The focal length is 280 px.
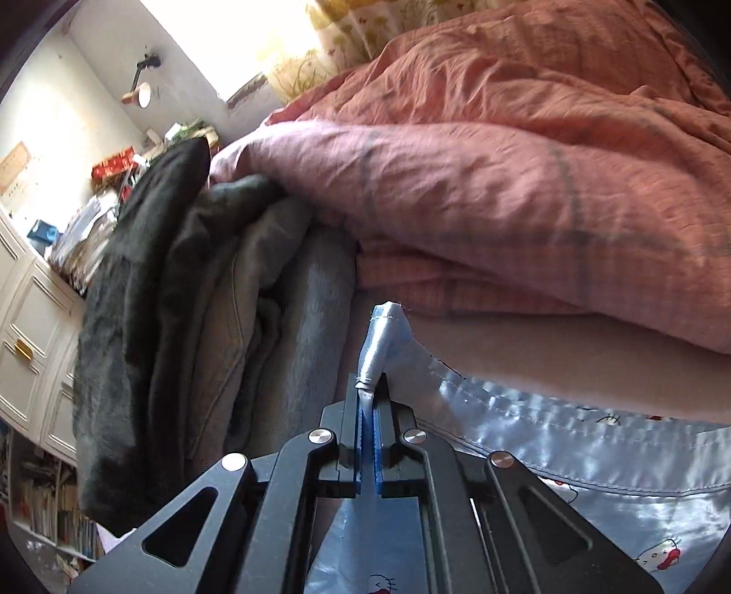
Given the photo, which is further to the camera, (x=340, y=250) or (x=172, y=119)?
(x=172, y=119)

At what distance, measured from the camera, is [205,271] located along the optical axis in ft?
0.51

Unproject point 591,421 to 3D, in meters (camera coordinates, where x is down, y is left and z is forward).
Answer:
(0.060, -0.120, 0.104)

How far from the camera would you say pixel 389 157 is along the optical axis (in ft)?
0.49

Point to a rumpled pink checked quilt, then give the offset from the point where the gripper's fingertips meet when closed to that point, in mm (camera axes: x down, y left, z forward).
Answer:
[502,182], offset (-99, -67, -11)

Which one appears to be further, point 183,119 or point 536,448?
point 183,119

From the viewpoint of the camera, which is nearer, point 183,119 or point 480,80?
point 480,80

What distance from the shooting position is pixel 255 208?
0.637 feet

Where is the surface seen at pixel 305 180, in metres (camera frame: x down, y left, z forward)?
(-0.092, 0.043, 0.183)

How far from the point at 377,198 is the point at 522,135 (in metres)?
0.10

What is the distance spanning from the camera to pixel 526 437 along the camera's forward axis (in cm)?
11.9

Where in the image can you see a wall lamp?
(139, 89)

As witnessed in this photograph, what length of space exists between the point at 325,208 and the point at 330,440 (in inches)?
7.18

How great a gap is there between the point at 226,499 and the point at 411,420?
63mm

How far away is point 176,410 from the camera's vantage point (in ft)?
0.39

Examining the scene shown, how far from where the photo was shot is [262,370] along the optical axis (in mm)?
169

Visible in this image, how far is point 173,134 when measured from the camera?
0.90 metres

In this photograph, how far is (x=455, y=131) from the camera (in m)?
0.16

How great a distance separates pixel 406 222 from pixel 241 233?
11.6cm
